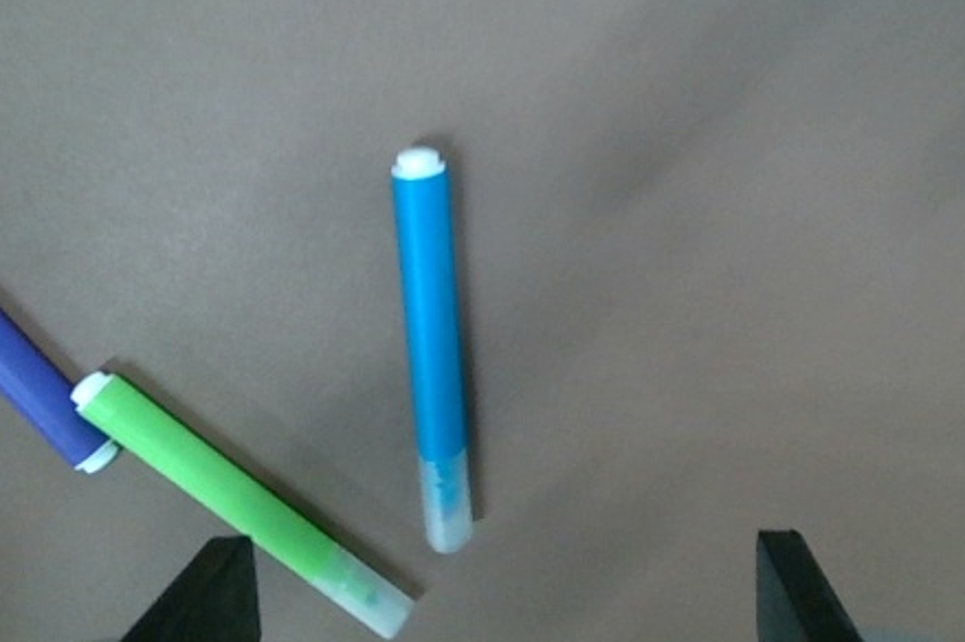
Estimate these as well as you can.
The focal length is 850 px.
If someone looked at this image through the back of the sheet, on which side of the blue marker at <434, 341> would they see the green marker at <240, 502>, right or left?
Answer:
right
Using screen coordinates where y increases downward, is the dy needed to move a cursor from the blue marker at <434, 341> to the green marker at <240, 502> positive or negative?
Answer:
positive
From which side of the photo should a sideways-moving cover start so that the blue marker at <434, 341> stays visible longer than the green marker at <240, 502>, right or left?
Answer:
left
